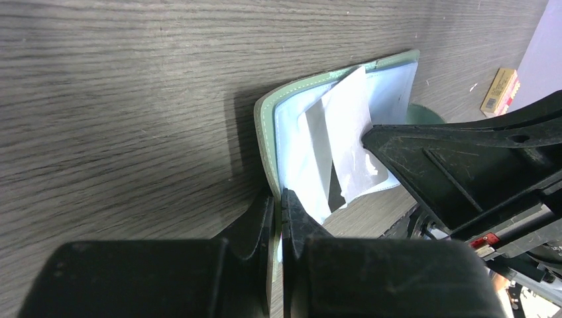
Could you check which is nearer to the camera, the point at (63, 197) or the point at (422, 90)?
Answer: the point at (63, 197)
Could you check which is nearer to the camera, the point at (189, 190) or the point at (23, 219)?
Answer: the point at (23, 219)
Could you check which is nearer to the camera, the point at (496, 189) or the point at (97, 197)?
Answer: the point at (97, 197)
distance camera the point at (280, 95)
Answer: 127 millimetres
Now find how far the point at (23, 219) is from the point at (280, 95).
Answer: 97 millimetres
